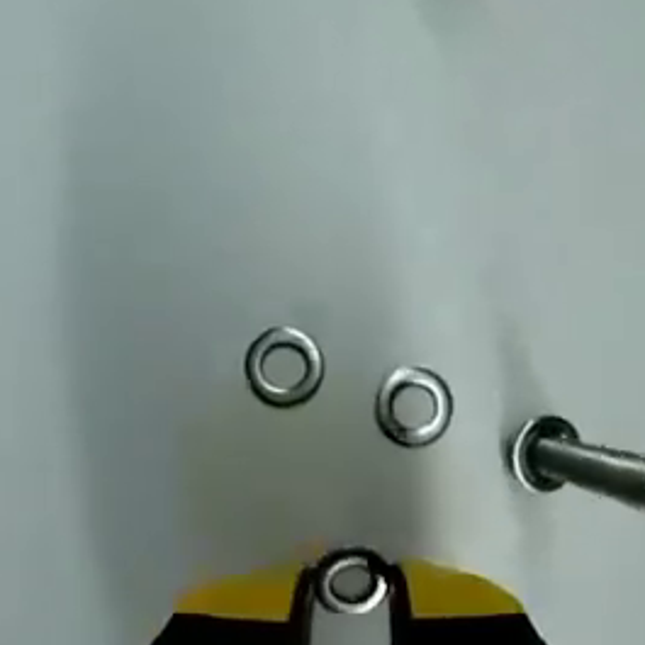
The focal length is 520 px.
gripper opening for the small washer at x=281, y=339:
1.9 centimetres
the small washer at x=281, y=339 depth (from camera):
12.7 centimetres
